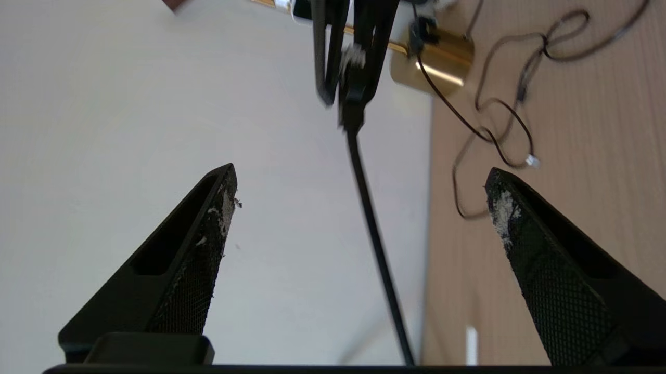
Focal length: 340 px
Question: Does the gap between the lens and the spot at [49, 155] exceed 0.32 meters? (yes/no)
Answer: Yes

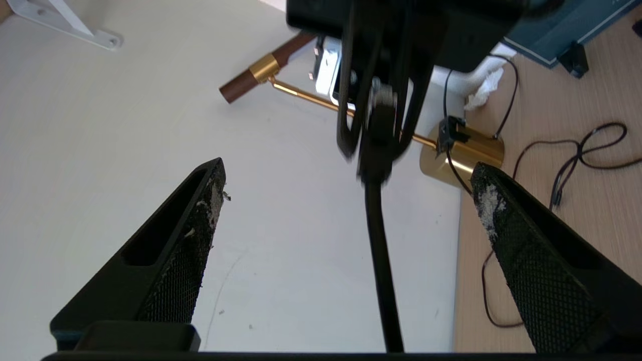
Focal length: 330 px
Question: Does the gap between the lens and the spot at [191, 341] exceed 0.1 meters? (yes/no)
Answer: No

